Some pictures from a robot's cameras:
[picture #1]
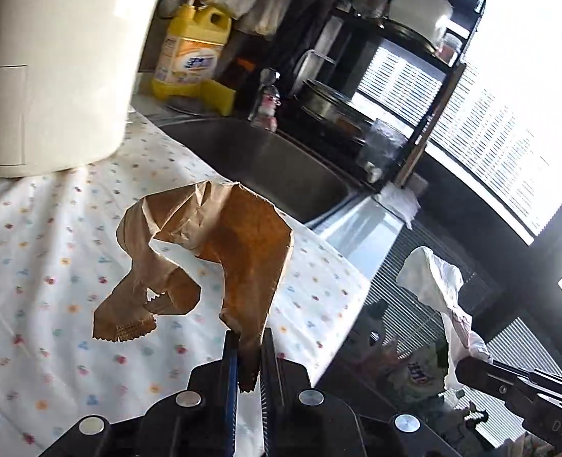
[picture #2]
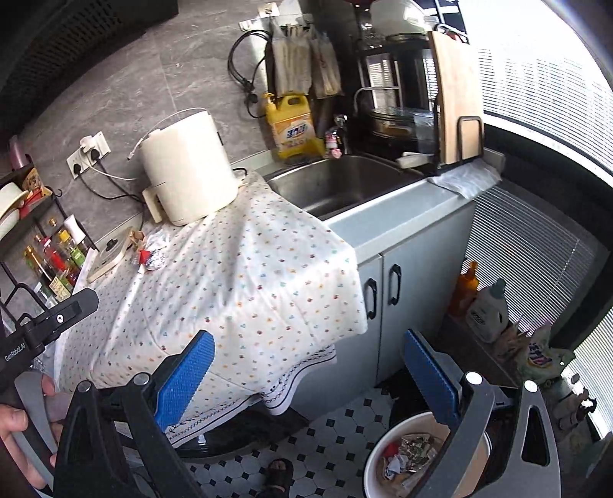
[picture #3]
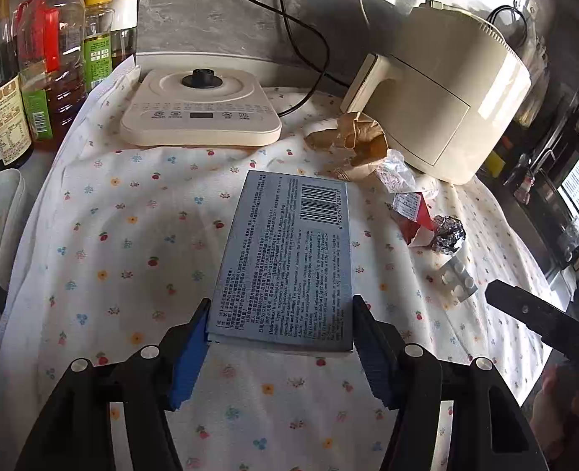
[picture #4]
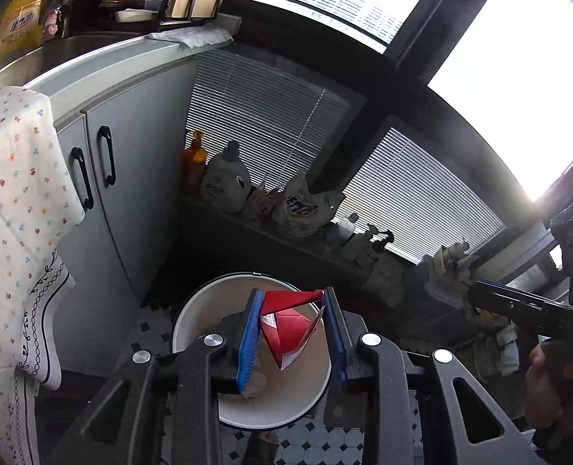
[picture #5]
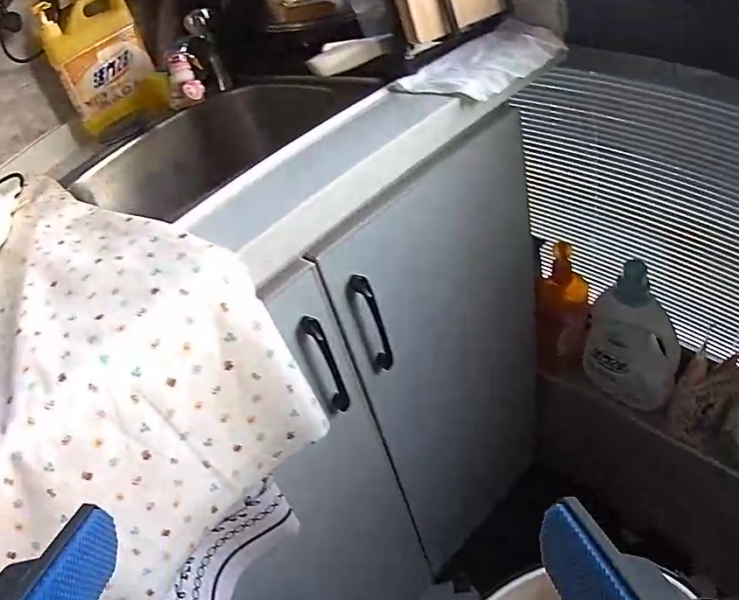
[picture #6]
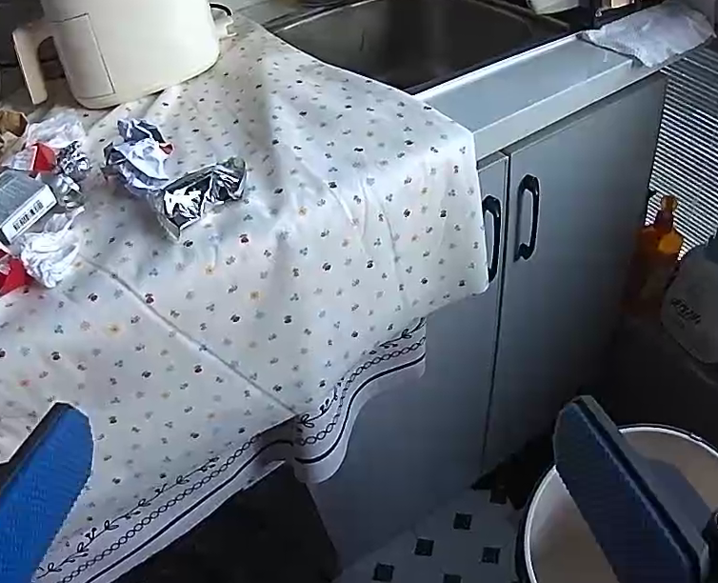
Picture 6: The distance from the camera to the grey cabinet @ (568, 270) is 82.1 centimetres.
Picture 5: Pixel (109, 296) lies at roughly 36.3 centimetres from the camera.
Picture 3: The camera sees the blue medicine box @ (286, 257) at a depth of 11.8 centimetres.
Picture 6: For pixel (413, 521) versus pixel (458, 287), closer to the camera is pixel (458, 287).
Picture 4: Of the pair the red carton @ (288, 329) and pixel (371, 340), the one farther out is the red carton @ (288, 329).
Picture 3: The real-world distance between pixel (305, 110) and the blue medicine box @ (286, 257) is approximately 30.5 centimetres.
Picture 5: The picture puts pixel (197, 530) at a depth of 38.7 centimetres.
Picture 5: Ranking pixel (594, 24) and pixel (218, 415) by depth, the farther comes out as pixel (594, 24).
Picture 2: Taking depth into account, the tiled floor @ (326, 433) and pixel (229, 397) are 75.7 centimetres apart.
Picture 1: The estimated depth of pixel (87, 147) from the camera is 29.7 centimetres.
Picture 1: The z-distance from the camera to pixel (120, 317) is 11.5 centimetres.
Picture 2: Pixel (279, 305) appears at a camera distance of 32.7 centimetres.
